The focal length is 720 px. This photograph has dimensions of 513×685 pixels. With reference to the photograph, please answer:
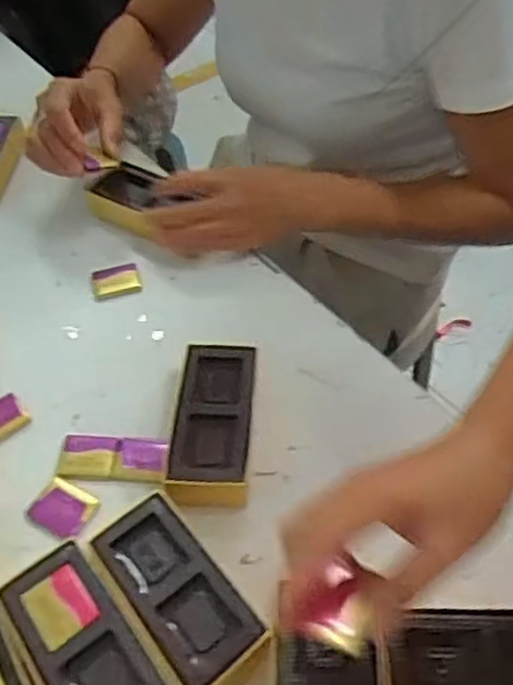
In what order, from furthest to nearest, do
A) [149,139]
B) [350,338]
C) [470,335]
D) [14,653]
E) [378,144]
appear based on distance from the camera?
[470,335] → [149,139] → [378,144] → [350,338] → [14,653]

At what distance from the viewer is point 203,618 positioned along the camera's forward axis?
16.71 inches

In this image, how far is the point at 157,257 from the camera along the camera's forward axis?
645 mm

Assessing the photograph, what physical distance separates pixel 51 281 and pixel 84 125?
15.6 cm

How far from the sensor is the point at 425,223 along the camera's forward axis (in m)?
0.66

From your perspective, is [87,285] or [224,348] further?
[87,285]

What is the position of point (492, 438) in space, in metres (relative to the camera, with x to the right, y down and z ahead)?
(0.114, 0.046, 0.355)

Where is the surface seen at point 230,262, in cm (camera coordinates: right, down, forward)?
(-2.3, -7.1, 63.5)

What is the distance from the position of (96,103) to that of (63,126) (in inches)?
2.37

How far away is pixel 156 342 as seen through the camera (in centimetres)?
59.2

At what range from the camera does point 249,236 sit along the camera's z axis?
24.87 inches

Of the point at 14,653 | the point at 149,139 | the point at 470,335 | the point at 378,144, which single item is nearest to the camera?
the point at 14,653

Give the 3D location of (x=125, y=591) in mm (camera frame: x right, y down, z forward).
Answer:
(-76, 143, 434)

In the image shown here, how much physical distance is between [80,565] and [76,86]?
41.0 cm

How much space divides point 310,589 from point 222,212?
35.4 cm

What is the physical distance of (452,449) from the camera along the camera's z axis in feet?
1.16

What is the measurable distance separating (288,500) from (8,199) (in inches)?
15.96

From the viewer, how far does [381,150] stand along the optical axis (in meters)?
0.68

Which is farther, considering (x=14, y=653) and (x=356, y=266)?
(x=356, y=266)

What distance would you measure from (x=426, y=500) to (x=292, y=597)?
0.07 meters

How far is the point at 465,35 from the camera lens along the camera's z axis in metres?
0.57

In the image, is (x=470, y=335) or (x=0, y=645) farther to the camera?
(x=470, y=335)

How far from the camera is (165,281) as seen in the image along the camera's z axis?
631mm
